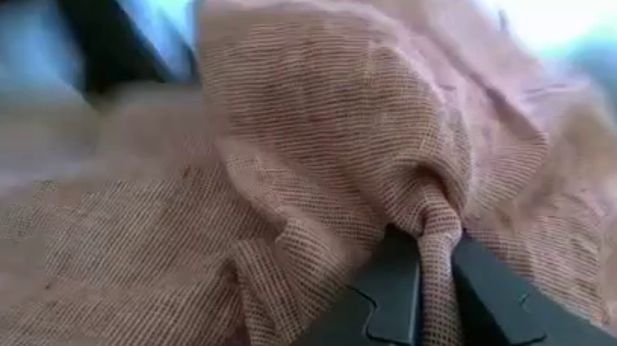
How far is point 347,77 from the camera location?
0.11m

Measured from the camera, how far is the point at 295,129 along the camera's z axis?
11.6 cm

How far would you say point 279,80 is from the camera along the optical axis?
11.6 cm

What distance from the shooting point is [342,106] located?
109 millimetres

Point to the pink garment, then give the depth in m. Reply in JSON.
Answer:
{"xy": [428, 210], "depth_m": 0.096}

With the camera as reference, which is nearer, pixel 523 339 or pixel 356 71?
pixel 523 339

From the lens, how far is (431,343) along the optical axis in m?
0.08

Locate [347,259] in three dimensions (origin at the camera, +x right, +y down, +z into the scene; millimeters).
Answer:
(8, 18, 102)

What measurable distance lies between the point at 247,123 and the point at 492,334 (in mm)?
78

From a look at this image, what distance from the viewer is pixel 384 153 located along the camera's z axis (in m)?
0.10

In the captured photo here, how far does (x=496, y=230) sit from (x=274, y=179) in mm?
53

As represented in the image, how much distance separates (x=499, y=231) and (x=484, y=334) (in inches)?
2.05

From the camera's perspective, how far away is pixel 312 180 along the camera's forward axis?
11.4 cm

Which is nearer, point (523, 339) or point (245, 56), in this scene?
point (523, 339)

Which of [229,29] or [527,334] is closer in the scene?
[527,334]

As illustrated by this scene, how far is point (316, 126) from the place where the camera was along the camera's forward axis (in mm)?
113

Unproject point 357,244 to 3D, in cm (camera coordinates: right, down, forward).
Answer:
(1.1, 1.5, 10.4)

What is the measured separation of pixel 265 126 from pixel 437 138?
4.2 cm
